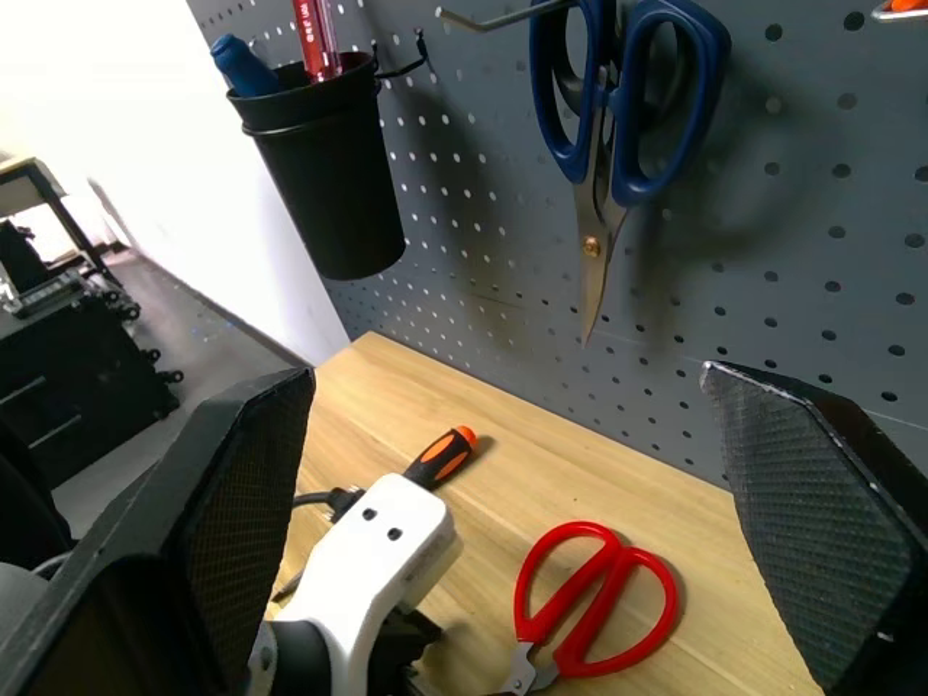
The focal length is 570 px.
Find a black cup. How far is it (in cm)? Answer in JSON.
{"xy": [316, 134], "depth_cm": 31.6}
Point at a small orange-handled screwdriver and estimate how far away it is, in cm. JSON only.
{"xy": [442, 457], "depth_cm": 42.8}
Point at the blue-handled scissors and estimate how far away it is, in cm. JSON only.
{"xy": [601, 166], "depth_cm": 24.0}
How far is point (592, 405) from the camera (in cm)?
40.2
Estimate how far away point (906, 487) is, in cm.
6.3
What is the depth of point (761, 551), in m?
0.086
